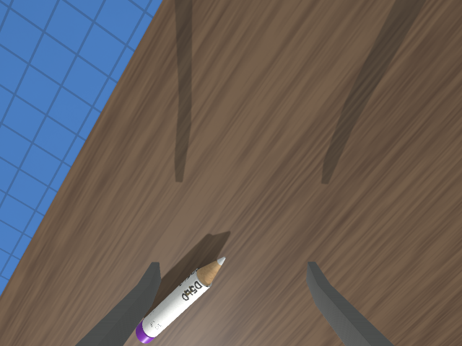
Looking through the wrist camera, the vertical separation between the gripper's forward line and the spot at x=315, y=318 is 60 millimetres down.
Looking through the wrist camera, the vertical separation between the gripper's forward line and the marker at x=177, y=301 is 33 millimetres down.
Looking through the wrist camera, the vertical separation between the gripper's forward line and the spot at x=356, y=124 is 81 millimetres up.
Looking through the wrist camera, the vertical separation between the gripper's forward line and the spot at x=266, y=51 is 121 millimetres up.
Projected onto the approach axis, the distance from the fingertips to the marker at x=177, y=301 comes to 12 millimetres.
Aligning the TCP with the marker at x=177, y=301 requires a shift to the left.
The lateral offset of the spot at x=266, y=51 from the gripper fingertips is 18 millimetres right.
